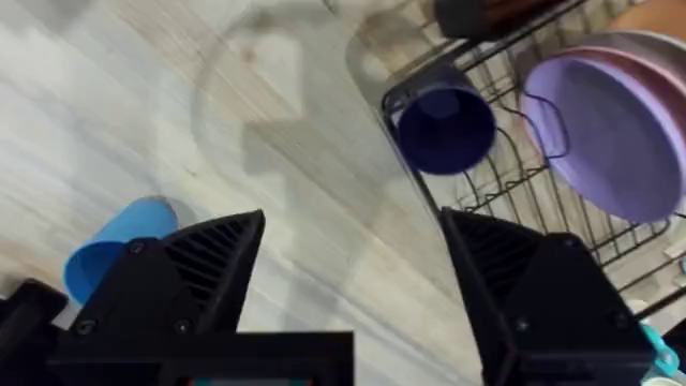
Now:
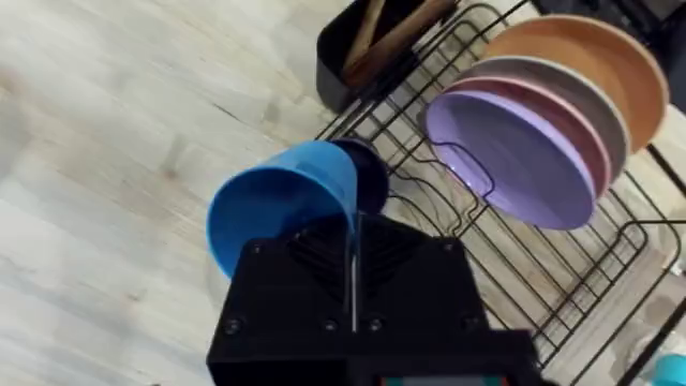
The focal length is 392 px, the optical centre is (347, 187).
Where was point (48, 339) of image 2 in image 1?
[106, 193]
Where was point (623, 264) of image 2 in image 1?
[636, 243]
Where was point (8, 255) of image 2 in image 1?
[69, 104]
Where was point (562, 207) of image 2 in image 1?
[629, 199]
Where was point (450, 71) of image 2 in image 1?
[572, 11]
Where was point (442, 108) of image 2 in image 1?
[555, 67]
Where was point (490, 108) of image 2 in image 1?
[614, 86]
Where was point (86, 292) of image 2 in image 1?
[146, 158]
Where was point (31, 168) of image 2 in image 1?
[98, 12]
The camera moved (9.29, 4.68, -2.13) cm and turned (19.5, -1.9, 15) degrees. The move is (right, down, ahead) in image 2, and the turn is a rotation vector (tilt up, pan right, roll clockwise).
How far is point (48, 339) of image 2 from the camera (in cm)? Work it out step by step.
Match in image 1: (106, 193)
Lens distortion: small
With the camera's turn undone = (106, 193) rotated by (-19.5, 1.9, -15) degrees = (130, 397)
Shift in x = 130 - 48 = 82 px
Pixels from centre = 130 - 347 = -217 px
Depth = (focal length * move right - pixels from centre * move ahead) / shift = (392 * 9.29 - (-217) * (-2.13)) / 82 = (3641.68 - 462.21) / 82 = 3179.47 / 82 = 38.8 cm
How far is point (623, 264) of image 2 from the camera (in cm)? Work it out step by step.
Match in image 1: (636, 243)
Lens distortion: small
With the camera's turn undone = (636, 243) rotated by (-19.5, 1.9, -15) degrees = (704, 302)
Shift in x = 704 - 623 = 81 px
Pixels from centre = 704 - 347 = 357 px
Depth = (focal length * move right - pixels from centre * move ahead) / shift = (392 * 9.29 - 357 * (-2.13)) / 81 = (3641.68 - (-760.41)) / 81 = 4402.09 / 81 = 54.3 cm
